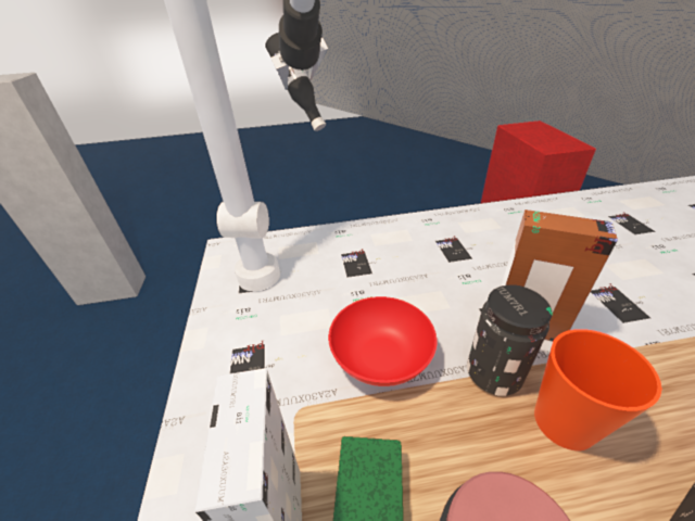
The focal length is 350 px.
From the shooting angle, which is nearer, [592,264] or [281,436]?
[281,436]

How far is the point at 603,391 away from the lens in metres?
0.365

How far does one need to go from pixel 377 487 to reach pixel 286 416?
0.137m

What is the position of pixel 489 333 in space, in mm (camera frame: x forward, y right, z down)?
(366, 149, 77)

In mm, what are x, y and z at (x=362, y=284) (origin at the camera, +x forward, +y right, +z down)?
(578, 24, 40)

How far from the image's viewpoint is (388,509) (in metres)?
0.302

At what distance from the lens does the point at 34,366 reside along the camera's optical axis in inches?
63.77

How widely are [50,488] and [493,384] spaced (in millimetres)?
1585

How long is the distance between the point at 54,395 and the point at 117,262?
65.6 cm

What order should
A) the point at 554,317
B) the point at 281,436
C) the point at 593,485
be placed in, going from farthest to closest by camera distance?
the point at 554,317 → the point at 593,485 → the point at 281,436

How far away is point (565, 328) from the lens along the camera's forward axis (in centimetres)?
45.0

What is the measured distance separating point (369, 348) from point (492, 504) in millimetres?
268

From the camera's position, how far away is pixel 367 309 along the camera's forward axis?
492 mm

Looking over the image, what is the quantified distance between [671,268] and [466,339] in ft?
1.287

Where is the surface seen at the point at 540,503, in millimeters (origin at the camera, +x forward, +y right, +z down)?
(208, 115, 144)

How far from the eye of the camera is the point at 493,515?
204 millimetres

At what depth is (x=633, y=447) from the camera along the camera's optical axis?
1.187ft

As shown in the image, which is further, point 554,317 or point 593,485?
point 554,317

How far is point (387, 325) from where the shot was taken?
19.37 inches

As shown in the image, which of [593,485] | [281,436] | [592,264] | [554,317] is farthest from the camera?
[554,317]

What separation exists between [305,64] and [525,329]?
0.643 meters

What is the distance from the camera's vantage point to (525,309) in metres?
0.352

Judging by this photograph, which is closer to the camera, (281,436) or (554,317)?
(281,436)
